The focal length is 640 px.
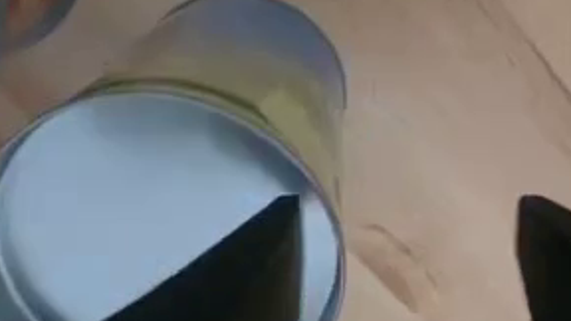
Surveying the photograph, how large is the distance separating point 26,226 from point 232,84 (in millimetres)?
44

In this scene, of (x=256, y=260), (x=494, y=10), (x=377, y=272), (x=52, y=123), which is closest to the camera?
(x=256, y=260)

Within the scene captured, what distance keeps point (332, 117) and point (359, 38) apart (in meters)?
0.053

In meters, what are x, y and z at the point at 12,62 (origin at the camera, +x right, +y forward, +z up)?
(-0.086, 0.211, 0.032)

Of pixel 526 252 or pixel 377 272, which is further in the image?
pixel 377 272

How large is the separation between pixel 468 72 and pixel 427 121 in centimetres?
2.1

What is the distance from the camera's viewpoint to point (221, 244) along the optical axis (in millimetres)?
87

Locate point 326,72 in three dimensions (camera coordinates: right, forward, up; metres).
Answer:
(0.011, 0.172, 0.024)

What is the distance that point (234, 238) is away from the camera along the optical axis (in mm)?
88

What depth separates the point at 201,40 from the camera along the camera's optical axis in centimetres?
13.6

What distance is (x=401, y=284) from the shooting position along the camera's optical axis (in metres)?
0.231

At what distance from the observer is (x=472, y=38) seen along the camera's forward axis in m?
0.193

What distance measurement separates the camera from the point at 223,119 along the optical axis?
0.107 meters

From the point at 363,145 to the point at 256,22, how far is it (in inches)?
2.59

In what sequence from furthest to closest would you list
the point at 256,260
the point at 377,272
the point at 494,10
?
the point at 377,272 → the point at 494,10 → the point at 256,260

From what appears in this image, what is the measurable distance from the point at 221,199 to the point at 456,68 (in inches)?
4.42

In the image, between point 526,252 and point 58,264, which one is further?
point 58,264

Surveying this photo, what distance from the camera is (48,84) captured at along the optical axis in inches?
8.36

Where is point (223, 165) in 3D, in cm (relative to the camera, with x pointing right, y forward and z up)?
(-1.0, 11.1, -0.1)

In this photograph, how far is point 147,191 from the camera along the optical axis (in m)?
0.113

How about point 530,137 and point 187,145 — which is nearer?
point 187,145

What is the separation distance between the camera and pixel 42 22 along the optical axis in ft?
0.606

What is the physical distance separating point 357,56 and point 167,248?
10.4 cm
